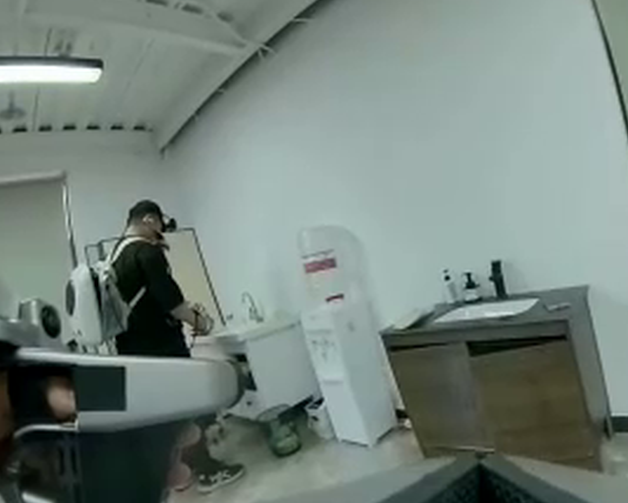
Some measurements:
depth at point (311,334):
223.3 centimetres
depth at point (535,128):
132.4 centimetres
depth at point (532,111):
132.6 centimetres
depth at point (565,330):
89.6 centimetres
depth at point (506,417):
105.8 centimetres
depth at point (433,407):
133.2 centimetres
